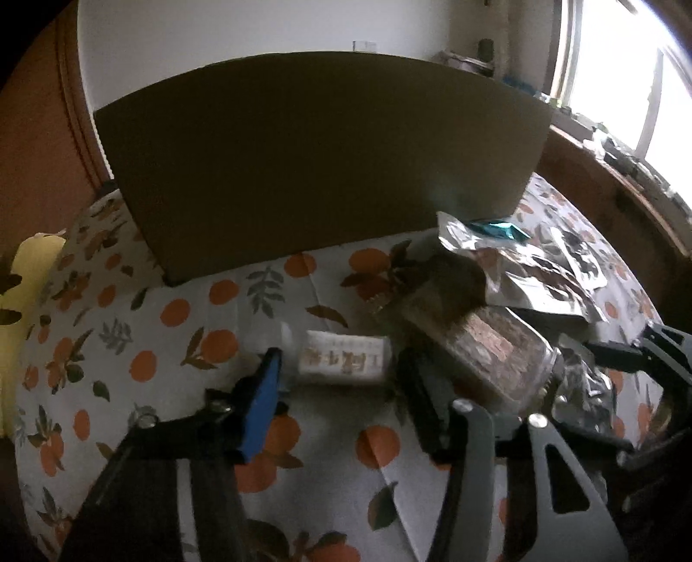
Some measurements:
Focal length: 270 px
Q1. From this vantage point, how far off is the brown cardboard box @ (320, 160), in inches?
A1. 4.9

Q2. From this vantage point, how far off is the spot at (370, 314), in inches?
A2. 5.8

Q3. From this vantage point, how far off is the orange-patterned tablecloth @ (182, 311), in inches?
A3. 5.6

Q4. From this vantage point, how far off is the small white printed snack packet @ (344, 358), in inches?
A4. 4.4

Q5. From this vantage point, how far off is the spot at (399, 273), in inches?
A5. 6.6

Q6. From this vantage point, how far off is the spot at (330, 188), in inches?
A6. 5.6

